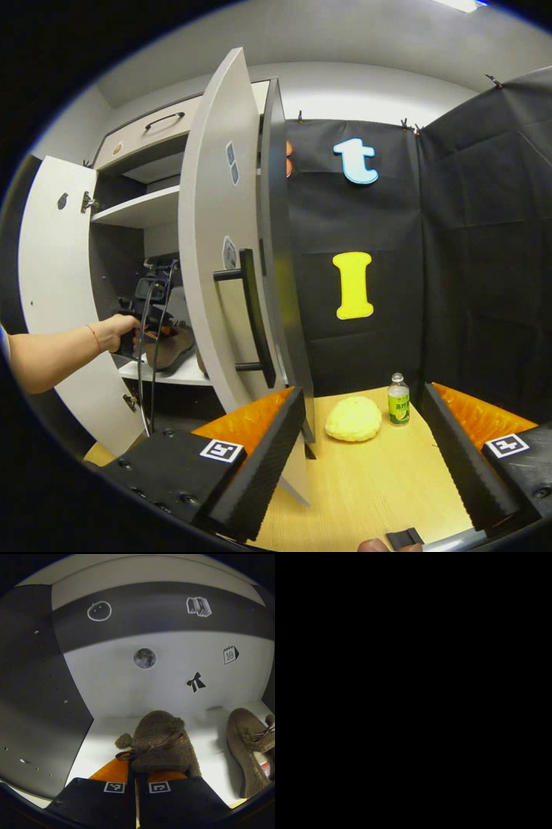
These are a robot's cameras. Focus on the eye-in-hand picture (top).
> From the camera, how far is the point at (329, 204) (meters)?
1.038 meters
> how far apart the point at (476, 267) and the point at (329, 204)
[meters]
0.693 meters
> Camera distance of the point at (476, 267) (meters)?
0.670 meters
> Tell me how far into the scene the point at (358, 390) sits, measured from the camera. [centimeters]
106.8 centimeters
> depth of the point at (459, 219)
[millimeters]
747 millimeters
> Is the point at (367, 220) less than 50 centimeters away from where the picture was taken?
no
